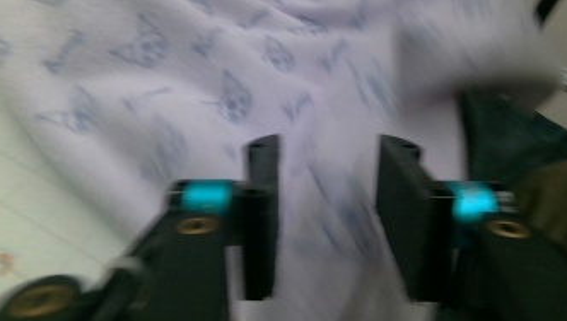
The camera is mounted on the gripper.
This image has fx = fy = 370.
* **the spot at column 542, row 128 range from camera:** 0.34 meters.
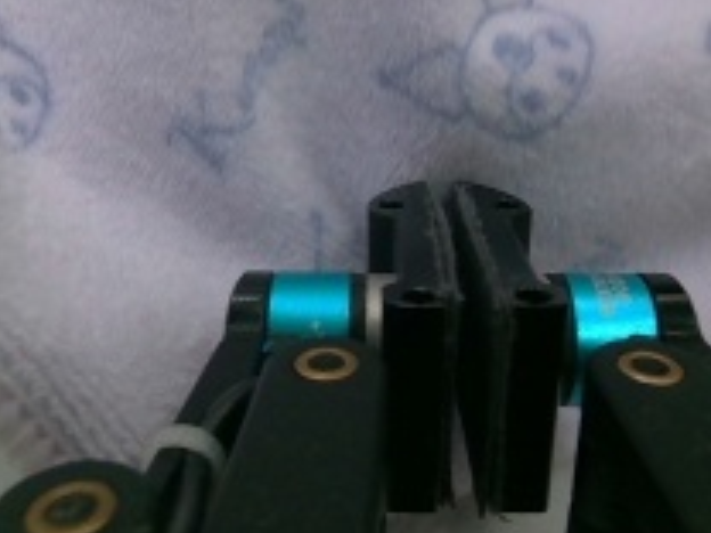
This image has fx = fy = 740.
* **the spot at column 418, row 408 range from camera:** 0.08 meters.
